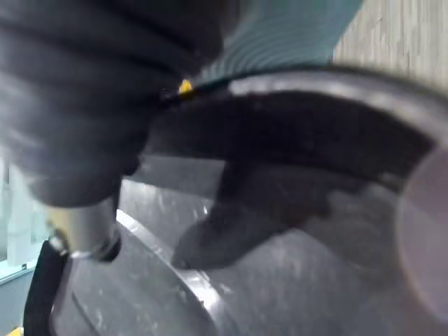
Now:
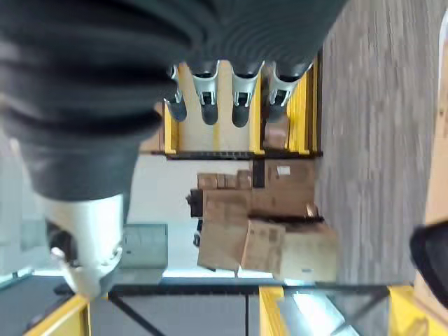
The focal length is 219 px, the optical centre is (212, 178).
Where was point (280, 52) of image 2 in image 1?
on the gripper
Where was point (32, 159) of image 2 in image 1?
moved
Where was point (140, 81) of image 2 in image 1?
on the gripper
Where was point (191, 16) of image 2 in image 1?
on the gripper
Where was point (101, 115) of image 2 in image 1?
on the gripper
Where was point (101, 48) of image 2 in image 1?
on the gripper
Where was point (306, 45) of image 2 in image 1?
on the gripper
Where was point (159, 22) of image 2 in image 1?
on the gripper
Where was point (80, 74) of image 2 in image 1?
on the gripper
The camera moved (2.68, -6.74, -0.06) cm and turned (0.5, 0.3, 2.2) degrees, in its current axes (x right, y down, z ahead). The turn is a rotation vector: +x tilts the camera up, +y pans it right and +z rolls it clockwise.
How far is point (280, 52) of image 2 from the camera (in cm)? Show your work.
Same point in image 1: it moves with the camera, so can't triangulate
Depth by eye ≈ 8.7 cm
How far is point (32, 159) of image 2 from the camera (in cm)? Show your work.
Same point in image 1: it moved, so can't triangulate
Depth by eye ≈ 7.2 cm
